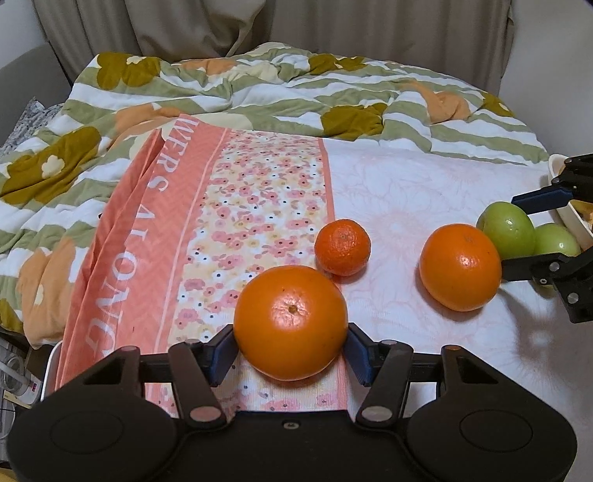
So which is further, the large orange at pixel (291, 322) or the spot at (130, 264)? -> The spot at (130, 264).
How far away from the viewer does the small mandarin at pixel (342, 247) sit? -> 175mm.
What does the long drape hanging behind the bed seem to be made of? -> It seems to be made of fabric.
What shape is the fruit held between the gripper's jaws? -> Round, like a ball
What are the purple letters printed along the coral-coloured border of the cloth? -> The letters on the coral border are white, not purple.
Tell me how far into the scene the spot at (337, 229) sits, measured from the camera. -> 180mm.
